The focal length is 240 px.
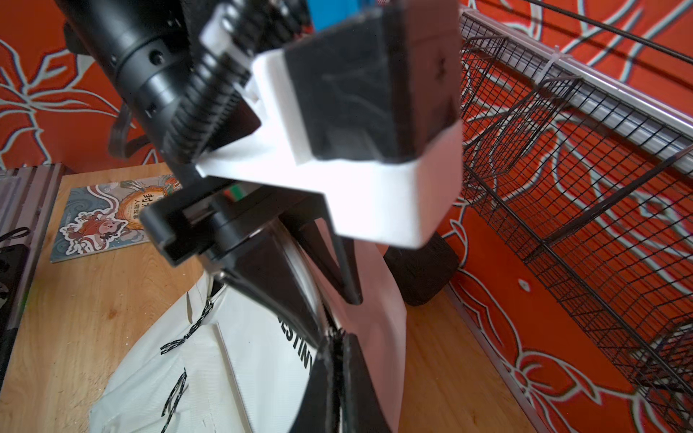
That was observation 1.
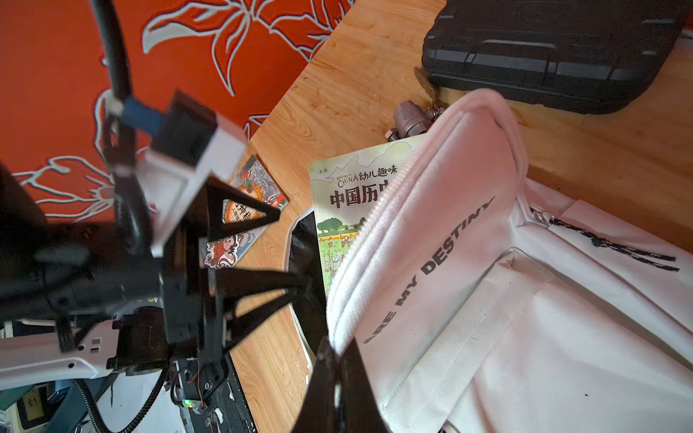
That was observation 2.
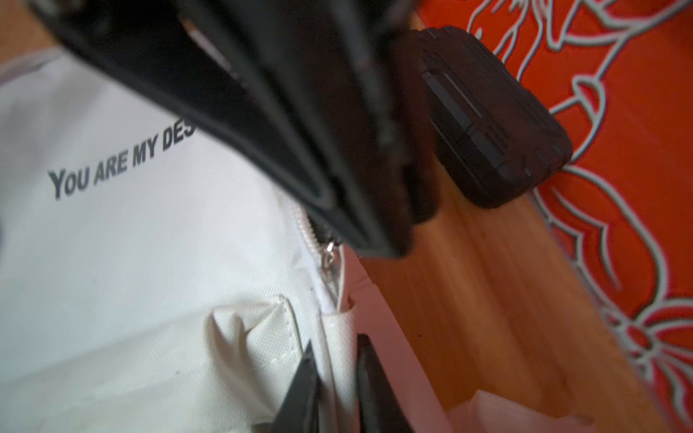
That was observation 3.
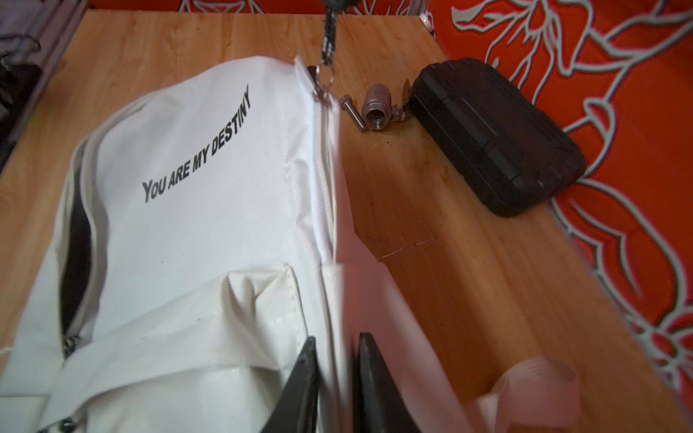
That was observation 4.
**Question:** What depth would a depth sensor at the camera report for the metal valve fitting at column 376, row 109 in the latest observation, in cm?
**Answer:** 36.0cm

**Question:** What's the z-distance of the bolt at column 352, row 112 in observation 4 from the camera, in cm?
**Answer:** 39.1cm

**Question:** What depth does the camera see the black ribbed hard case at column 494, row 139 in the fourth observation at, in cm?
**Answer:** 31.6cm

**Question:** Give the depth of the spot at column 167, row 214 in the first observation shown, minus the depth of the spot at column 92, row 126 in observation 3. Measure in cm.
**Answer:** -10.5cm

